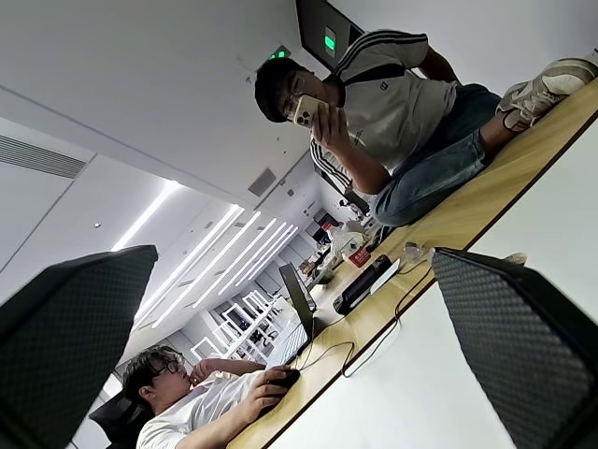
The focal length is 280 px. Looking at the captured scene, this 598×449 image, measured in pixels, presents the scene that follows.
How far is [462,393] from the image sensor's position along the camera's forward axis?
0.24 m

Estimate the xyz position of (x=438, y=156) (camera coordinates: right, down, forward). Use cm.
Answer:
(42.3, -25.2, 86.0)

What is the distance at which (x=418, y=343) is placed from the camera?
35.4cm

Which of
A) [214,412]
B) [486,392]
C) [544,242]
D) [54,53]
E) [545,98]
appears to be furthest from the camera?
[54,53]

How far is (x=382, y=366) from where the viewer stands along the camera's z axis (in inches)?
15.03

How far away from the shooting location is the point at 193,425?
916 millimetres

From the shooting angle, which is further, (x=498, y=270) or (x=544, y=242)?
(x=544, y=242)

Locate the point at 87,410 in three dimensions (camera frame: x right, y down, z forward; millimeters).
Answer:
(-46, 37, 61)

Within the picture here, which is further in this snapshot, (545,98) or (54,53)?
(54,53)

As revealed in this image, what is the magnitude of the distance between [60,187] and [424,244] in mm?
2643

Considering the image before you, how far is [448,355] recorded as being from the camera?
0.955 feet

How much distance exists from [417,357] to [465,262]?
0.30m

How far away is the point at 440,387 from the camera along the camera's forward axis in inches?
10.42

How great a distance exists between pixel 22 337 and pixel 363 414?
1.192 feet

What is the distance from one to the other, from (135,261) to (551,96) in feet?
3.03

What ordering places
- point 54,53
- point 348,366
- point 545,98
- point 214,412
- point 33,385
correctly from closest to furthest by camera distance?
1. point 33,385
2. point 348,366
3. point 545,98
4. point 214,412
5. point 54,53

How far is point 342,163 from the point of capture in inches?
33.93

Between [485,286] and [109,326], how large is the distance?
0.09 metres

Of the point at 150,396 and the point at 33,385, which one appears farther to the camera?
the point at 150,396

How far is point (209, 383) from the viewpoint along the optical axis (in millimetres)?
1106

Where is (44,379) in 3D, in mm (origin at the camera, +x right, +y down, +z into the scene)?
(-45, 25, 49)

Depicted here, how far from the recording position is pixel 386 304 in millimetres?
551

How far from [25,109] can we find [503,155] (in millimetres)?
2252
